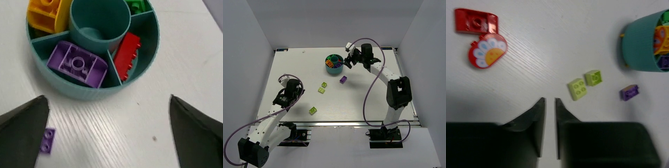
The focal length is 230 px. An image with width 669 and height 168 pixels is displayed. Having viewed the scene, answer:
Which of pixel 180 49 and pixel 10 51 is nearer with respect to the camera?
pixel 10 51

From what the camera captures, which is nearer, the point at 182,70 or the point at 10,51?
the point at 10,51

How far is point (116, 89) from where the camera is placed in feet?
0.786

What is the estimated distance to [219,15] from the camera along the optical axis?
0.403 m

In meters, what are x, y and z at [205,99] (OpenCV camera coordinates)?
(0.154, 0.026, 0.370)

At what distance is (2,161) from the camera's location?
0.288ft

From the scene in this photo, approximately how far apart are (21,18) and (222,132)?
318 millimetres

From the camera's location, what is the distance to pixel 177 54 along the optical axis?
376mm

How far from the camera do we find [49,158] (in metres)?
0.297

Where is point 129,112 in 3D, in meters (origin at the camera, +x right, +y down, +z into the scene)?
(0.026, 0.042, 0.335)

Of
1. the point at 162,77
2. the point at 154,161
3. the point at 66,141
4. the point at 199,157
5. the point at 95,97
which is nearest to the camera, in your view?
the point at 199,157

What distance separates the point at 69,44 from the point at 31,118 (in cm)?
13.3

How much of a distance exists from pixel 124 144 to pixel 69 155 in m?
0.076

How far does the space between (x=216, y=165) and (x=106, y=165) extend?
25.6cm

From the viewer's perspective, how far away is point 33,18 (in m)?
0.222

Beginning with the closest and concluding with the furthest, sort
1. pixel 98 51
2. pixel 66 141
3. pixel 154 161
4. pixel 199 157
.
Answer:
pixel 199 157, pixel 98 51, pixel 66 141, pixel 154 161

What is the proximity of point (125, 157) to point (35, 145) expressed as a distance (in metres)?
0.218

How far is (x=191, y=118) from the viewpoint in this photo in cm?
10.4

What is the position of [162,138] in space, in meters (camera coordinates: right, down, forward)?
(0.075, 0.080, 0.338)

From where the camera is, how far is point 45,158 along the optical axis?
0.972 ft

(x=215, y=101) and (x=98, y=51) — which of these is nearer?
(x=98, y=51)

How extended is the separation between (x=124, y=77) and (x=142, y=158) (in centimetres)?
12.8

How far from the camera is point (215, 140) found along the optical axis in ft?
0.260
